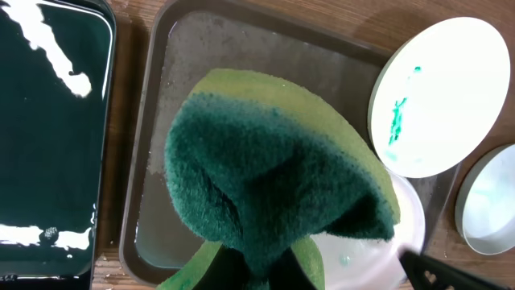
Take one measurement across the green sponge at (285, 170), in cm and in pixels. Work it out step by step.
True size ≈ 5.1 cm
Endpoints: (230, 247), (332, 108)
Size in pixels = √((332 − 230)² + (247 − 108)²) = 172 px
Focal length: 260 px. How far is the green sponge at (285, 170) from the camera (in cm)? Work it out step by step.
Distance = focal length × true size ÷ size in pixels = 260 × 5.1 ÷ 172 = 7.7 cm
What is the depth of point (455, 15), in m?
0.321
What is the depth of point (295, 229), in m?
0.072
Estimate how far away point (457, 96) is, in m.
0.327
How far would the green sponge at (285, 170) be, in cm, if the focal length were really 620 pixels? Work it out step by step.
Distance = focal length × true size ÷ size in pixels = 620 × 5.1 ÷ 172 = 18.4 cm
